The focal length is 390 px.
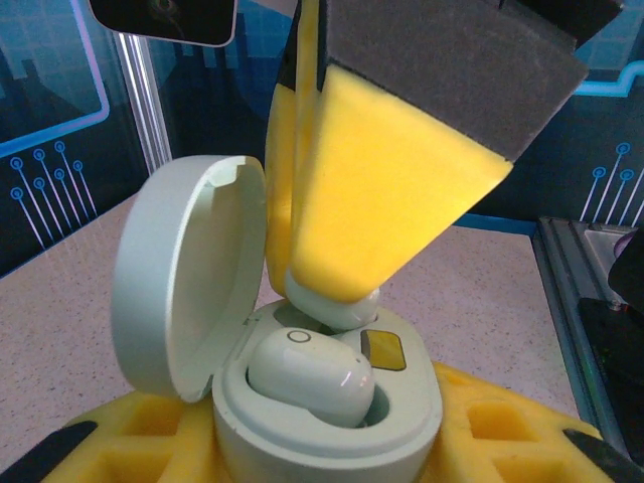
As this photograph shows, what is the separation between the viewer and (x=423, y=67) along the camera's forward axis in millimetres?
63

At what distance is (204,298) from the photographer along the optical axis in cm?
7.6

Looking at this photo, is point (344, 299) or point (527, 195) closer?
point (344, 299)

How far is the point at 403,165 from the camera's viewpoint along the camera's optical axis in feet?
0.204

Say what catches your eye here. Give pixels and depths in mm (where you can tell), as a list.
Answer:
- lid (186, 271)
- earbud (341, 315): 76 mm
- case (407, 419): 57 mm

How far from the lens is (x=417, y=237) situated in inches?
2.64

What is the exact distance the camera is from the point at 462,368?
0.390 metres

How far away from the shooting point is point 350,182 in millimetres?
64

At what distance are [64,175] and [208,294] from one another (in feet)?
2.250

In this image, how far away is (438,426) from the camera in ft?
0.191

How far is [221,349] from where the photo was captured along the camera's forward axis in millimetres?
73

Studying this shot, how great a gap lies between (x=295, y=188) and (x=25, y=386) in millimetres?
446

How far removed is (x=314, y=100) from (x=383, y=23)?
1.6cm

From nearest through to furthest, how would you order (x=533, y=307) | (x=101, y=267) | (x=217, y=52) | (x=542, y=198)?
(x=533, y=307) → (x=101, y=267) → (x=542, y=198) → (x=217, y=52)

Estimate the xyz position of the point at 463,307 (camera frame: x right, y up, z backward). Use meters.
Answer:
(0.169, -0.079, -0.466)

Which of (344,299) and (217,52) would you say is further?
(217,52)

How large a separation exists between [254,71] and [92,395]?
0.537 m

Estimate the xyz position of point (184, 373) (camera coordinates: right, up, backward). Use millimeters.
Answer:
(-21, -21, -61)
